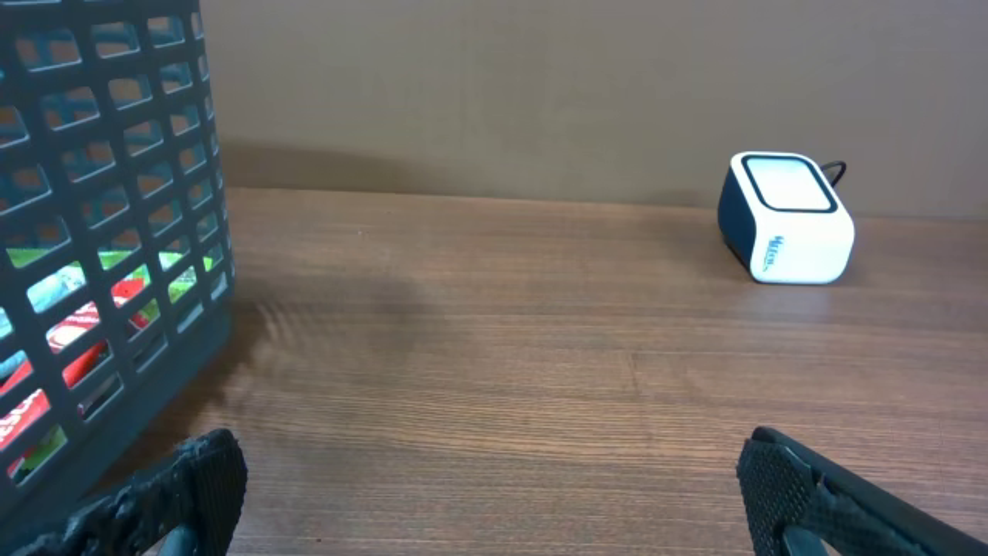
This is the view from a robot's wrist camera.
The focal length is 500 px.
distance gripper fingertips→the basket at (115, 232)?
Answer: 24.0 cm
